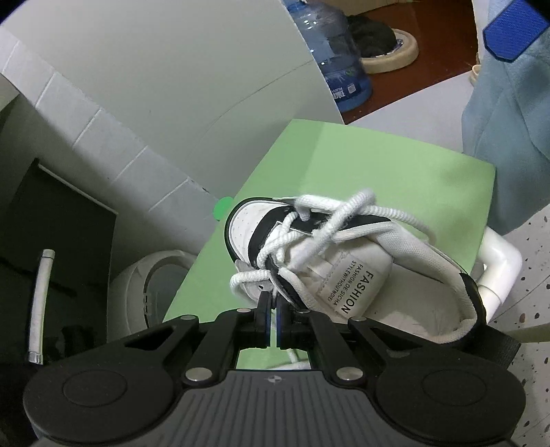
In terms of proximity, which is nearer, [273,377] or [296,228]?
[273,377]

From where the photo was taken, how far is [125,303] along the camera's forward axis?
0.378m

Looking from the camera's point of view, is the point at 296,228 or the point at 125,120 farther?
the point at 125,120

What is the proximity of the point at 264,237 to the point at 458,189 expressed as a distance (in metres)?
0.206

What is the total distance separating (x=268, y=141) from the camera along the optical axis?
40.6cm

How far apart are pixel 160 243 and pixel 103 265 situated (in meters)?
0.209

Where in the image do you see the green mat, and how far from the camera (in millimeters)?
[378, 165], 272 millimeters

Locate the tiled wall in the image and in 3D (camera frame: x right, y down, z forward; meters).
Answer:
(103, 113), at (-0.250, -0.183, 0.276)

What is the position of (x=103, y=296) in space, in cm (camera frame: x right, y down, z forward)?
(-25.6, 8.4, 31.1)

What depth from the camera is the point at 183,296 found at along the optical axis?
0.338 m

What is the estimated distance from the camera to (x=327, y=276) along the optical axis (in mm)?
164

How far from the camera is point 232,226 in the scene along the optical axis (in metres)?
0.242

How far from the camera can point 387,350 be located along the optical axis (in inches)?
2.67

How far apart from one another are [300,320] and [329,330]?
0.024m

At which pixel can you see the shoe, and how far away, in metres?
(330, 275), 0.163 metres

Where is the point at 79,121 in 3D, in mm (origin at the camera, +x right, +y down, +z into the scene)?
(-293, -178, 266)

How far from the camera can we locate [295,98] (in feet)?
1.145

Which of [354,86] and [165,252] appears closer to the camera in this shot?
[165,252]

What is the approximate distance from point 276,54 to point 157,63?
159 millimetres

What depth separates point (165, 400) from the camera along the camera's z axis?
4.5cm
